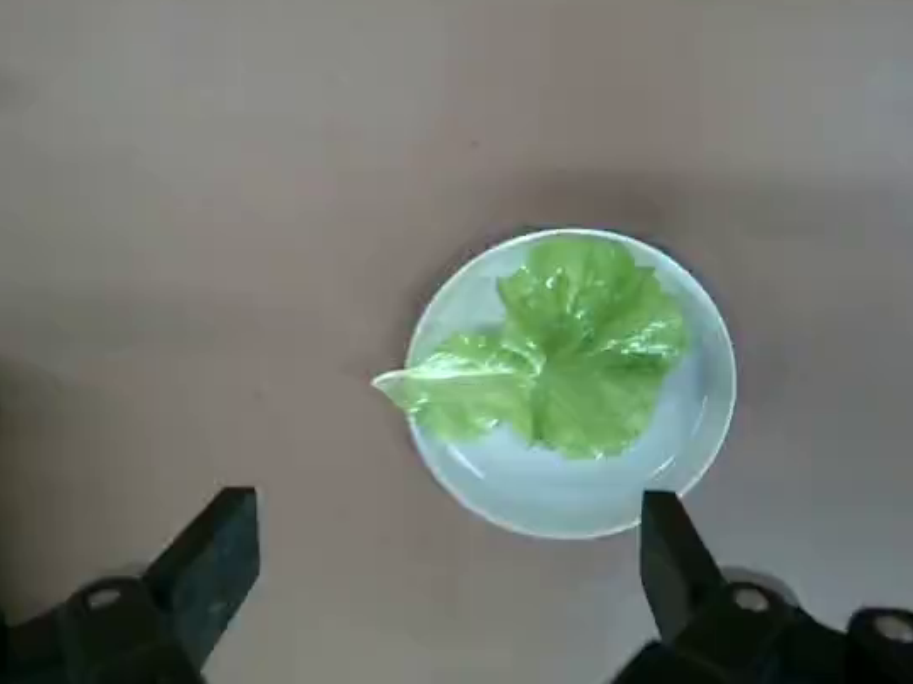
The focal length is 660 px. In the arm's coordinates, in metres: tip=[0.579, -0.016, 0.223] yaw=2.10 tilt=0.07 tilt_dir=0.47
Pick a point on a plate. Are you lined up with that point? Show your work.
Plate: pixel (571, 499)
Going straight down, the gripper lands at: (481, 301)
Gap right in the picture ~ 0.052 m
Gap up in the picture ~ -0.123 m
Picture right, in the arm's axes = (cos(yaw), sin(yaw)) = (cos(2.10), sin(2.10)) = (-0.505, 0.863)
Picture up, in the arm's axes = (-sin(yaw), cos(yaw)) = (-0.863, -0.505)
Move = gap right * picture right + gap up * picture up = 0.052 * (-0.505, 0.863) + (-0.123) * (-0.863, -0.505) = (0.080, 0.107) m
Goal = tip + move = (0.579, -0.016) + (0.080, 0.107) = (0.659, 0.091) m
Distance to move = sqrt(0.080**2 + 0.107**2) = 0.134 m
Lined up (within 0.02 m)? 0.134 >= 0.02, so no
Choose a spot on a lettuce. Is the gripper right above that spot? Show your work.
Lettuce: pixel (571, 347)
Going straight down, the gripper lands at: (481, 301)
Gap right in the picture ~ 0.050 m
Gap up in the picture ~ -0.026 m
Picture right, in the arm's axes = (cos(yaw), sin(yaw)) = (cos(2.10), sin(2.10)) = (-0.505, 0.863)
Picture up, in the arm's axes = (-sin(yaw), cos(yaw)) = (-0.863, -0.505)
Move = gap right * picture right + gap up * picture up = 0.050 * (-0.505, 0.863) + (-0.026) * (-0.863, -0.505) = (-0.003, 0.056) m
Goal = tip + move = (0.579, -0.016) + (-0.003, 0.056) = (0.576, 0.040) m
Distance to move = sqrt((-0.003)**2 + 0.056**2) = 0.056 m
Lined up (within 0.02 m)? 0.056 >= 0.02, so no
